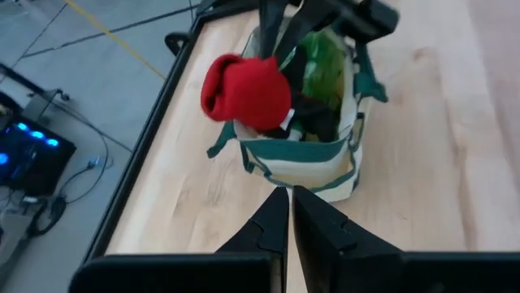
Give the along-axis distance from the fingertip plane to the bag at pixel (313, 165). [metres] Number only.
0.118

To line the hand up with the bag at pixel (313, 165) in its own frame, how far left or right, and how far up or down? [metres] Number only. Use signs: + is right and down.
0.035, 0.038

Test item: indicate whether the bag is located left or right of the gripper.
right

